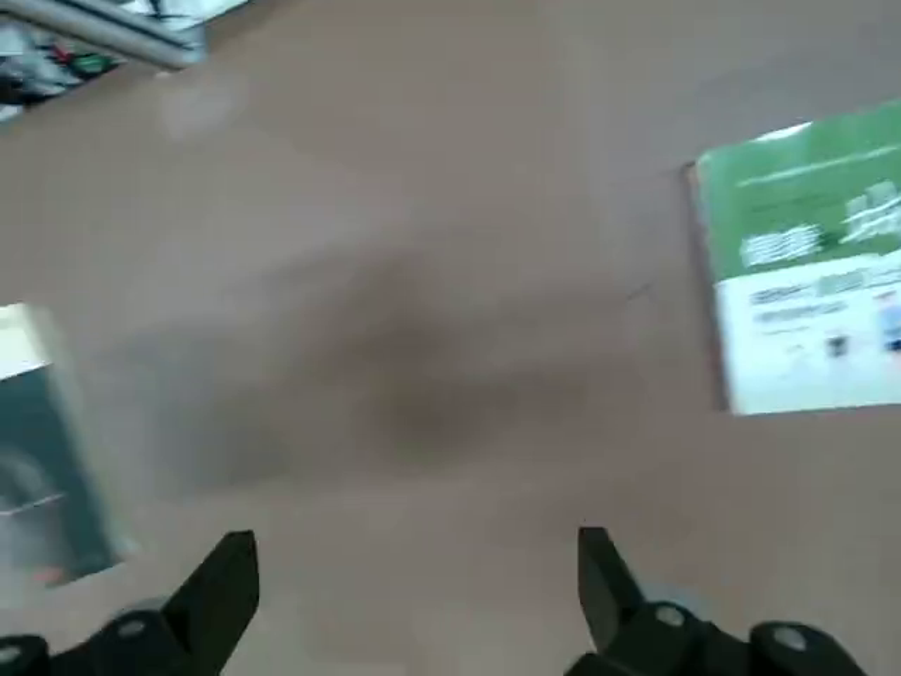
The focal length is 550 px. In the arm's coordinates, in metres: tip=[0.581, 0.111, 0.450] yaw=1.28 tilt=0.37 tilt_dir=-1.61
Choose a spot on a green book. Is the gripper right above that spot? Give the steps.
Green book: pixel (798, 203)
Spot straight below the gripper: (596, 310)
Error right in the picture ~ 0.164 m
Error up in the picture ~ 0.103 m
Picture right, in the arm's axes = (cos(yaw), sin(yaw)) = (cos(1.28), sin(1.28)) = (0.287, 0.958)
Picture up, in the arm's axes = (-sin(yaw), cos(yaw)) = (-0.958, 0.287)
Move = error right * picture right + error up * picture up = 0.164 * (0.287, 0.958) + 0.103 * (-0.958, 0.287) = (-0.052, 0.187) m
Goal = tip + move = (0.581, 0.111) + (-0.052, 0.187) = (0.529, 0.298) m
Distance to move = sqrt((-0.052)**2 + 0.187**2) = 0.194 m
Lined up (within 0.02 m)? 0.194 >= 0.02, so no
